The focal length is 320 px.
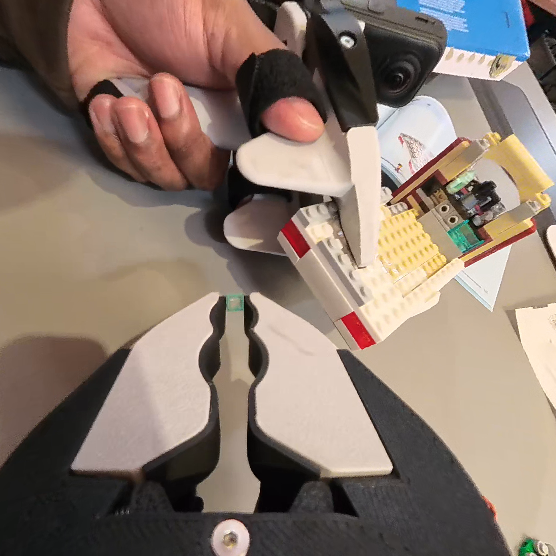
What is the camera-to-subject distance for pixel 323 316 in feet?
0.726

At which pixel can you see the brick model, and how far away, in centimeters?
(406,249), 19.1 centimeters

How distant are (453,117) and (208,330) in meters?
0.452

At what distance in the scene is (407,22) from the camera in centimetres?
21.6

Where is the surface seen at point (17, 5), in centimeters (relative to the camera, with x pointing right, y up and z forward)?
(-12.0, 12.3, 15.0)

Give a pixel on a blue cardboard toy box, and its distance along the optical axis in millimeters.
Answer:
[452, 4], 373 millimeters

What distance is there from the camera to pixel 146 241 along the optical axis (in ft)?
0.614

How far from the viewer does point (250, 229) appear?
0.192 metres

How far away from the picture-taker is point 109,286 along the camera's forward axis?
0.165 meters

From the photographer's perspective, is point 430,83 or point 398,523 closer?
point 398,523

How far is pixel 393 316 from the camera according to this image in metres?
0.148

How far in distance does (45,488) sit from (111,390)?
2.5cm

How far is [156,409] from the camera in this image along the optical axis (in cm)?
7.0

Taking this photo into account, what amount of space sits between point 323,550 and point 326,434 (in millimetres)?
25

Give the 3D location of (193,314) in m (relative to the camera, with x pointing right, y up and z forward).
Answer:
(-0.030, -0.013, 0.107)

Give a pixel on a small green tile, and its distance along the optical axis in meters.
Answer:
(234,302), 0.149 meters

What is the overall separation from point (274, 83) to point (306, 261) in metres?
0.070

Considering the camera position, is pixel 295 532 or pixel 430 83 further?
pixel 430 83

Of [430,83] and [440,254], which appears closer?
[440,254]

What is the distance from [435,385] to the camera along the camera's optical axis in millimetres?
236
